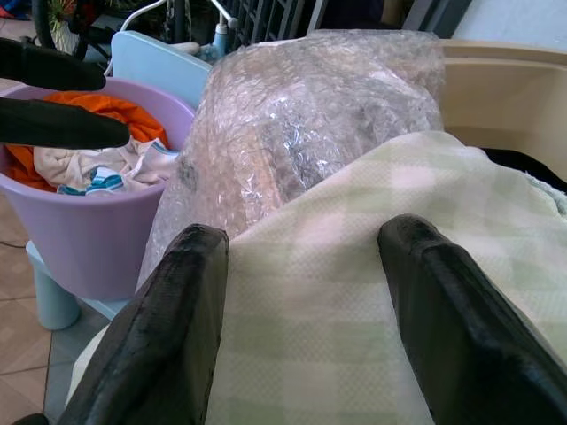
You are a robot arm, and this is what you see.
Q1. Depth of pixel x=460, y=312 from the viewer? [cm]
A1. 6.1 cm.

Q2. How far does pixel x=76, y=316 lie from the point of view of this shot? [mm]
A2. 876 mm.

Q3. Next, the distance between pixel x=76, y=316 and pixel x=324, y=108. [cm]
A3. 95.4 cm.

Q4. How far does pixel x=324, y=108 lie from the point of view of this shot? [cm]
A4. 14.4 cm.

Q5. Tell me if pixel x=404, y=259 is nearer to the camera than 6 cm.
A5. No.

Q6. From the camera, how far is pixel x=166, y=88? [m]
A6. 0.681 m.

